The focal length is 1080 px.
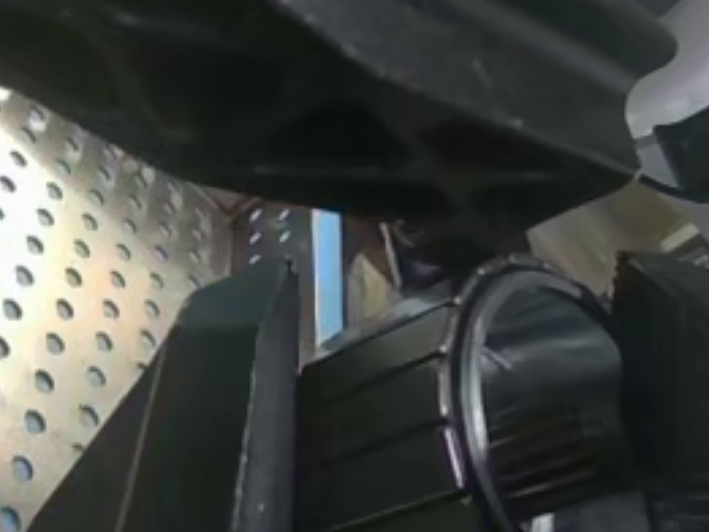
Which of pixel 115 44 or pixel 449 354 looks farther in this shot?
pixel 449 354

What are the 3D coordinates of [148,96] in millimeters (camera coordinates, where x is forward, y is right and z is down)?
(61, -12, -10)

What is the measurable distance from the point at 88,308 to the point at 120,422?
0.23m

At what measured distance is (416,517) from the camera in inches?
3.40

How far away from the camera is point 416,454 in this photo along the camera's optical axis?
0.284 ft

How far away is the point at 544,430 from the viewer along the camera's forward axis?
3.69 inches

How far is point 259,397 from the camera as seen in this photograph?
2.85 inches

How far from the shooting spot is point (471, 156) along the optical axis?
71 millimetres

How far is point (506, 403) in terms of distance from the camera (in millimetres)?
93

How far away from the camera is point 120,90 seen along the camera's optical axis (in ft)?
0.20

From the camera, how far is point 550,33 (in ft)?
0.24

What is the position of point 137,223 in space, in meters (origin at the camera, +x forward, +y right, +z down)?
(0.343, -0.070, -0.013)

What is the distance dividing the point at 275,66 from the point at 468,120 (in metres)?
0.01

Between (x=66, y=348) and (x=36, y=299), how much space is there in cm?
1.5

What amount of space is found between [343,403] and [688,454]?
30mm

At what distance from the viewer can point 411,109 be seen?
0.06 m

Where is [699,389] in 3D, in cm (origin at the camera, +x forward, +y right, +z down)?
(7.6, 2.4, 0.9)

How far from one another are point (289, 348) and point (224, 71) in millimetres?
33

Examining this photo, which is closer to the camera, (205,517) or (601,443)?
(205,517)

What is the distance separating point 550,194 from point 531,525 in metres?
0.03

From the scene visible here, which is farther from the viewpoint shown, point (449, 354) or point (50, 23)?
point (449, 354)
